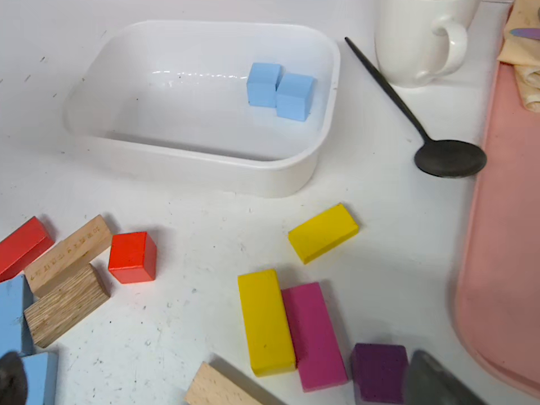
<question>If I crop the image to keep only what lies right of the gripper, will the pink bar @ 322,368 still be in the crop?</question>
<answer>yes</answer>
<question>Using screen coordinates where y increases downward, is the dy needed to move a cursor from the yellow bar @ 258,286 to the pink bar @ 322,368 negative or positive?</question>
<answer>positive</answer>
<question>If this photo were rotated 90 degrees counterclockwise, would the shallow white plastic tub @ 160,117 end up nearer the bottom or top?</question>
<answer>bottom</answer>
